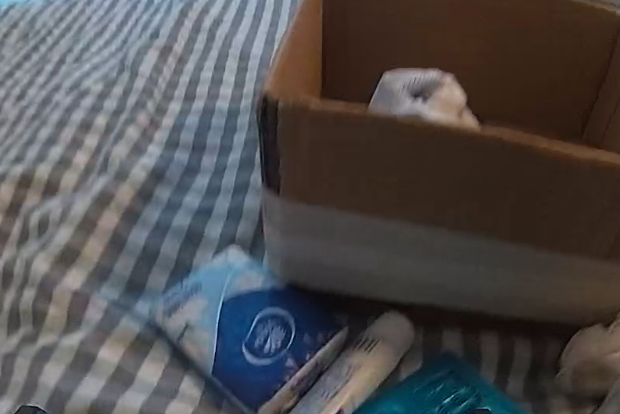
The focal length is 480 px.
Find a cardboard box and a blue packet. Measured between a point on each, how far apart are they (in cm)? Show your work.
Cardboard box: pixel (600, 181), depth ≈ 13.0 cm
Blue packet: pixel (252, 333), depth ≈ 19.4 cm
Offset in the image plane ≈ 12.9 cm
Depth offset = 19.4 − 13.0 = 6.4 cm
Distance = √(offset in the image plane² + depth offset²) = √(12.9² + 6.4²) = 14.4 cm
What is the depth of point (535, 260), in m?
0.16
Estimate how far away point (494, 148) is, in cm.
13.4
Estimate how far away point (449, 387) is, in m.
0.18
